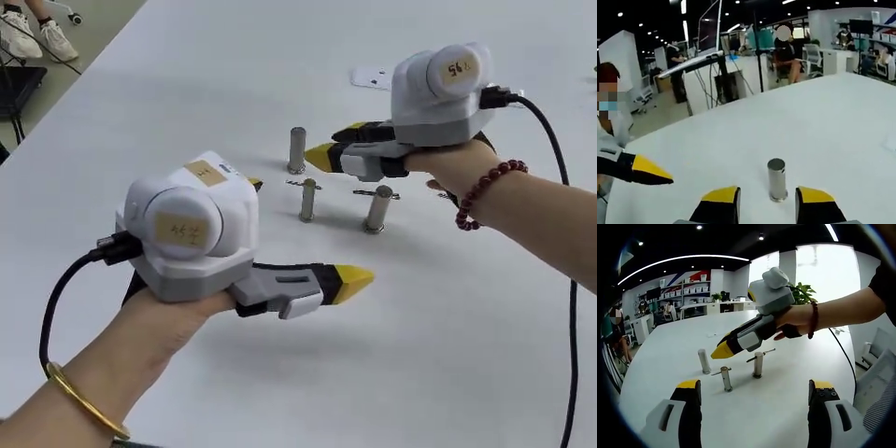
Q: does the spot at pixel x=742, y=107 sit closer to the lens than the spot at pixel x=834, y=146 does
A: No
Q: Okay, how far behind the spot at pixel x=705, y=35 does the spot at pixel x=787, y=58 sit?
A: 1.376 metres
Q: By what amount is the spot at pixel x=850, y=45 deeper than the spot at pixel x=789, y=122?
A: 2.672 metres
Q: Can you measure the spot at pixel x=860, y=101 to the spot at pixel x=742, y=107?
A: 0.388 metres
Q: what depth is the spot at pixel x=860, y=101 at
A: 0.378 metres
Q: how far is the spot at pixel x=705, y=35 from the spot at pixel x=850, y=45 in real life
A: 4.089 metres
